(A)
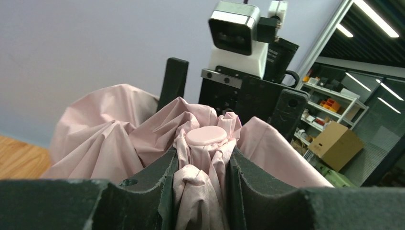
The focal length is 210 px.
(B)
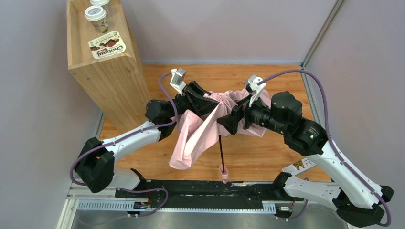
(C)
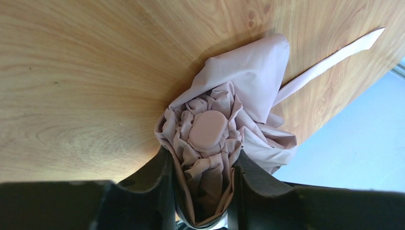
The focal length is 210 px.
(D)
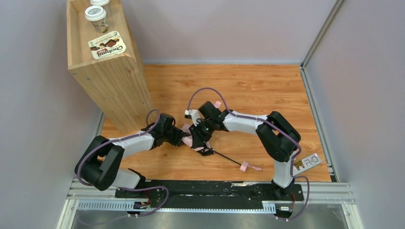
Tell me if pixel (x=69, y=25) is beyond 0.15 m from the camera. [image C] No.
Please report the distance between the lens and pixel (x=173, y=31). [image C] About 0.09 m.
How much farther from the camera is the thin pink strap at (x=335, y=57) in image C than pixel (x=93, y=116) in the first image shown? 0.06 m.
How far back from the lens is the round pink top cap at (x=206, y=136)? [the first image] About 0.11 m.
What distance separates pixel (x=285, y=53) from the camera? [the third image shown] About 0.13 m.
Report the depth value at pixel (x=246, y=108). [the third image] About 0.14 m.
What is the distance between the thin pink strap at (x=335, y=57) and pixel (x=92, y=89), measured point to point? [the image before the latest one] About 0.25 m.
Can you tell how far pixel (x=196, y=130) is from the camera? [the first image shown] About 0.12 m.
